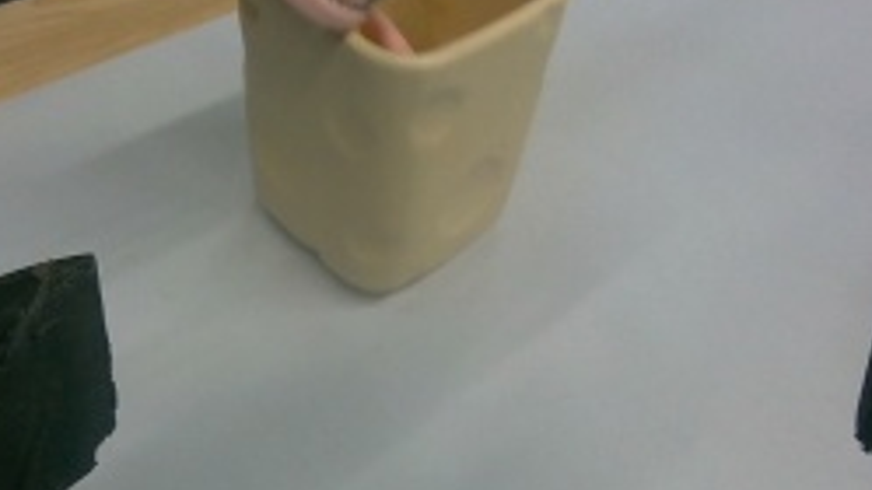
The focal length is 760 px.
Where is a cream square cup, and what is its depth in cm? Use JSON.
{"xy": [383, 131], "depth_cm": 21.7}
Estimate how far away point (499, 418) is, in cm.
26.1
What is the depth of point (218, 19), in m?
0.38
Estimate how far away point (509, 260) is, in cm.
30.5
